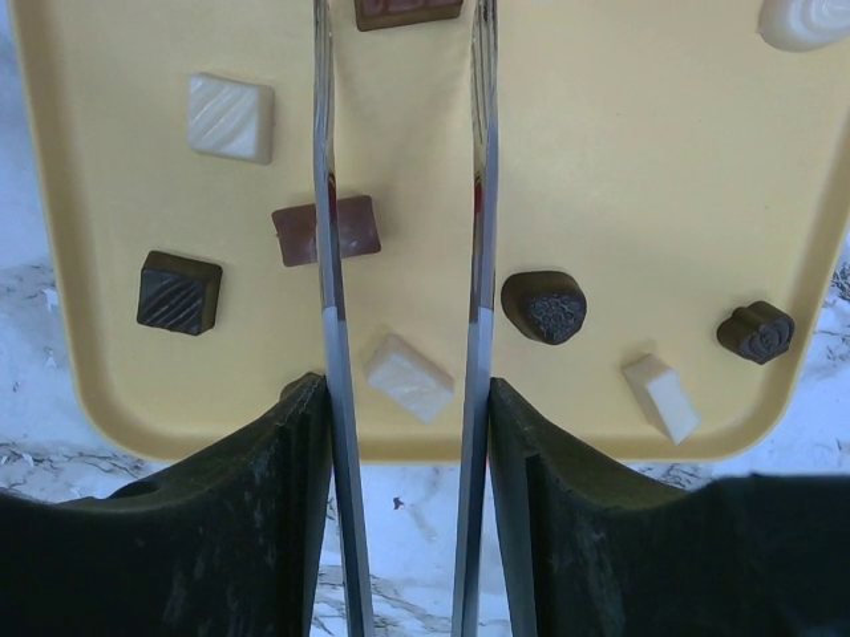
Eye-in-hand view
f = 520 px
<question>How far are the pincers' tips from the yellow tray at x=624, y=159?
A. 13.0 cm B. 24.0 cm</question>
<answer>A</answer>
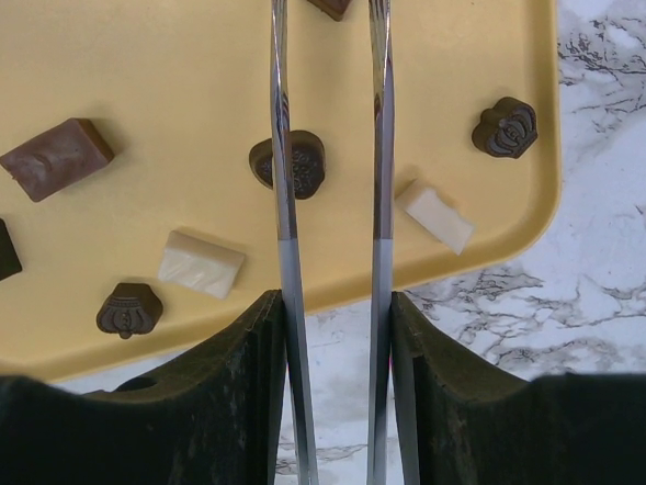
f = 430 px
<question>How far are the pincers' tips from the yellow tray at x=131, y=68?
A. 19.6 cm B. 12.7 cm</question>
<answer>B</answer>
